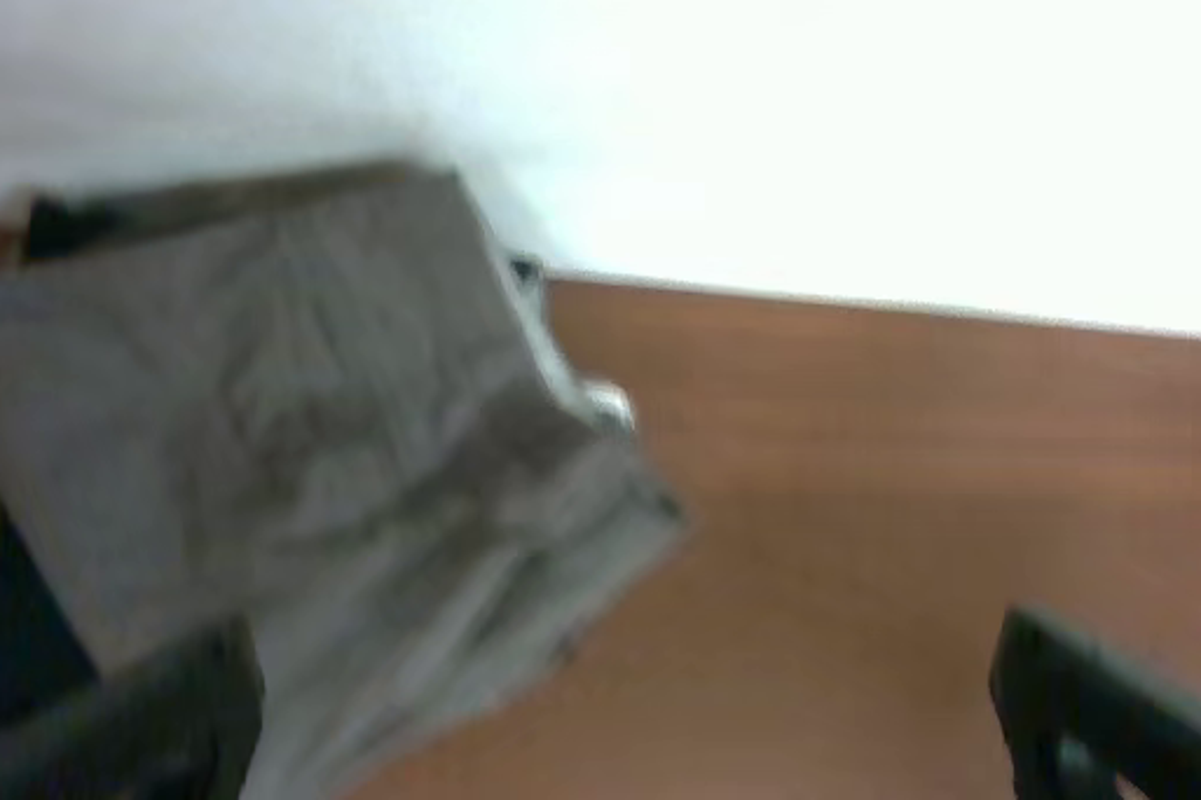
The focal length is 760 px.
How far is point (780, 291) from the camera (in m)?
0.57
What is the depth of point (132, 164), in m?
0.41
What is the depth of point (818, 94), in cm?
39.4
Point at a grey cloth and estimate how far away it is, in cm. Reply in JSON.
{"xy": [298, 445], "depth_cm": 38.5}
